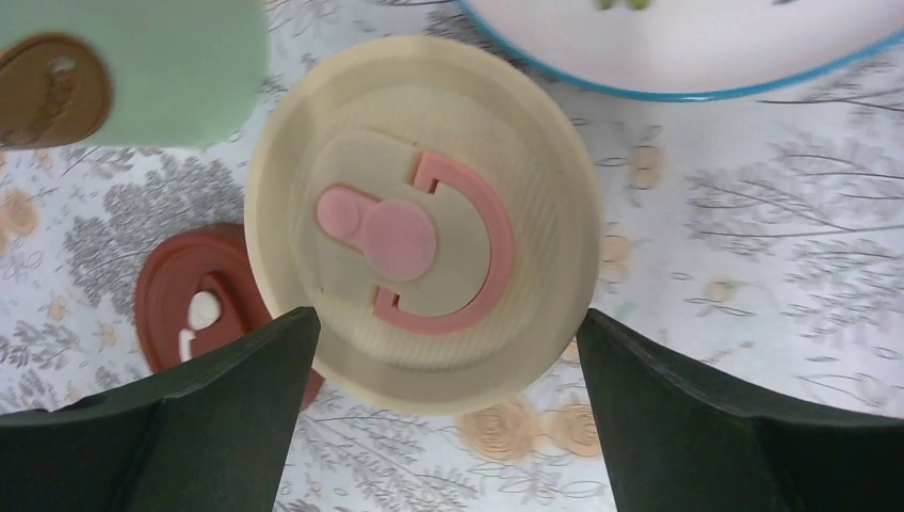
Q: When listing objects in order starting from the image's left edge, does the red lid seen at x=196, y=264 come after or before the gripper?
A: before
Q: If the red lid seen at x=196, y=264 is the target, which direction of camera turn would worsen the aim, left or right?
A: right
